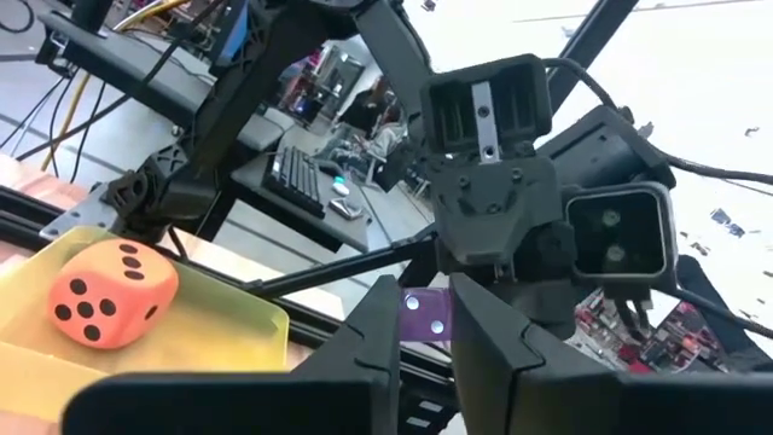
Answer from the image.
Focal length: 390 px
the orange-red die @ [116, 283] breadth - 10.2 cm.
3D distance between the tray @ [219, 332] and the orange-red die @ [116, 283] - 16.1 cm.
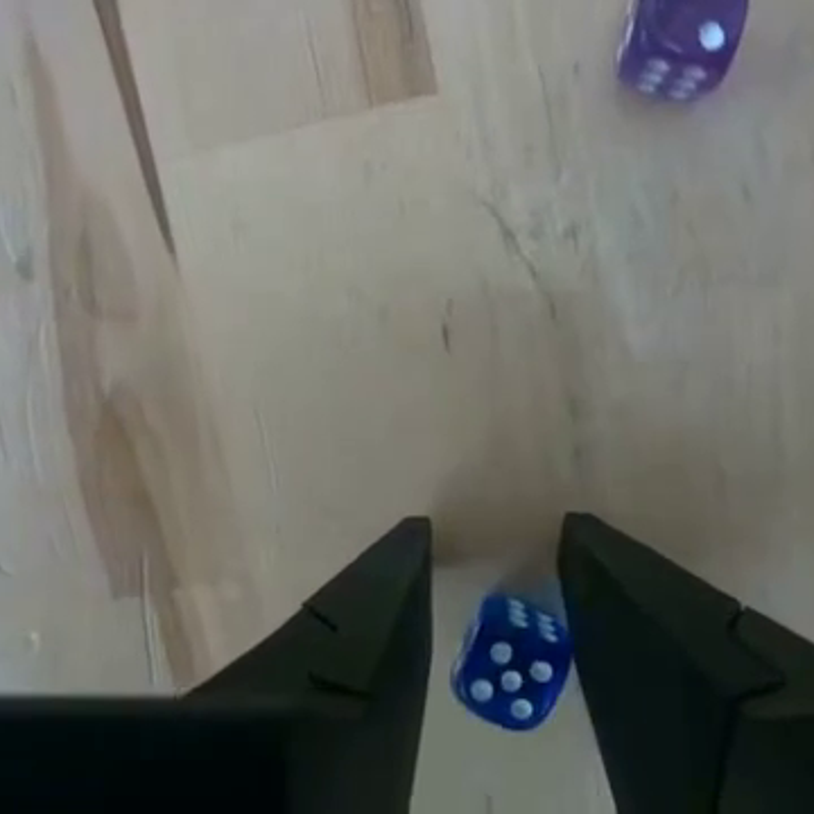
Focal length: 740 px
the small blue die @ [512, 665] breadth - 1.5 cm.
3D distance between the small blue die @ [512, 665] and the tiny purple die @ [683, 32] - 8.7 cm.
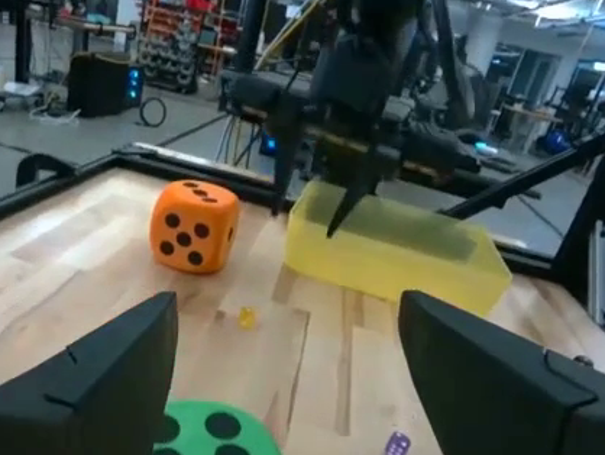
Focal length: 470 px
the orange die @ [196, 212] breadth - 8.6 cm.
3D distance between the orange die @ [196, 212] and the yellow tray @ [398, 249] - 22.7 cm.
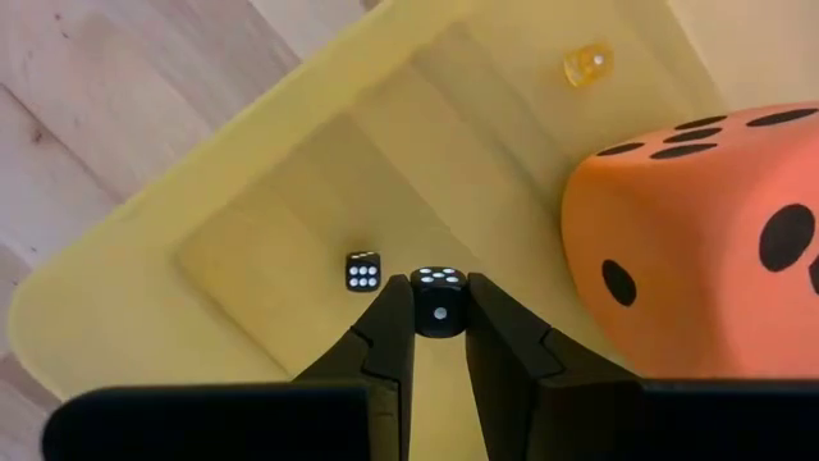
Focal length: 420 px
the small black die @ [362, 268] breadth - 1.4 cm.
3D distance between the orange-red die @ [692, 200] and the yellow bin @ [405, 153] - 10.2 cm.
